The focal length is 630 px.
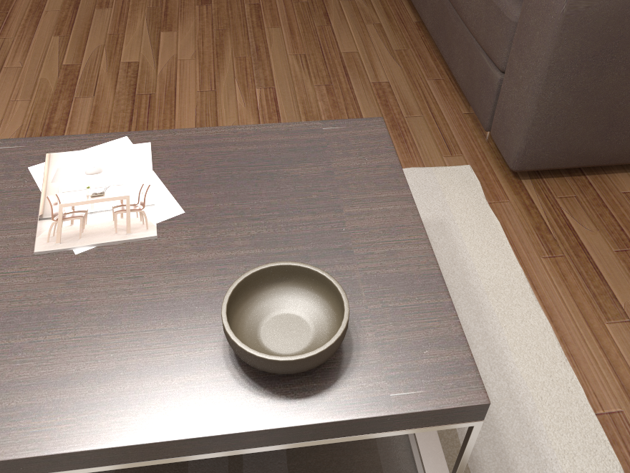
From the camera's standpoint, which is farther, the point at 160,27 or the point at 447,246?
the point at 160,27

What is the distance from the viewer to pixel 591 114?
2162mm

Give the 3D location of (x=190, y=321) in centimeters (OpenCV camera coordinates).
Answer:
(-23, 16, 116)

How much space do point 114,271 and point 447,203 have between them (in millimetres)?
1343

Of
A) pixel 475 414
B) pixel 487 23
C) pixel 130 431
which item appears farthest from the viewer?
pixel 487 23

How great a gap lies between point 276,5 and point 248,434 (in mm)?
2859

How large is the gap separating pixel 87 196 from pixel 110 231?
5.2 inches

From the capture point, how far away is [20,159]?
1.50 meters

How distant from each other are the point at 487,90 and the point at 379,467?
1.65 metres

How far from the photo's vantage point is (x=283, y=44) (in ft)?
10.2

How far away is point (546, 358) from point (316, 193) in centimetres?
86

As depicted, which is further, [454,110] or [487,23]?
[454,110]

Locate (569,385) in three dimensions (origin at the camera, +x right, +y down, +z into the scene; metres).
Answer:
(0.70, 0.41, 1.72)

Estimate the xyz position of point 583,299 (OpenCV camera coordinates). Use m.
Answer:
(0.83, 0.20, 1.96)

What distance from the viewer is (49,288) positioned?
1212mm

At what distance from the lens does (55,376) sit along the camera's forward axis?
1073 mm

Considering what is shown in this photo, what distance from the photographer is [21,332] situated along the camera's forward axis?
1137 millimetres

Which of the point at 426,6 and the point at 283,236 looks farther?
the point at 426,6

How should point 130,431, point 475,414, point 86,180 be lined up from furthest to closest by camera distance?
point 86,180
point 475,414
point 130,431

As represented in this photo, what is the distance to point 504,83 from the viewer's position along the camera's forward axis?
90.4 inches

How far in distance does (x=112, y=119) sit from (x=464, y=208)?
4.78ft

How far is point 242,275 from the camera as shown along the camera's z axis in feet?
3.73

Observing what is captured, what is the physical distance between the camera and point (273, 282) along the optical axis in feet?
3.87
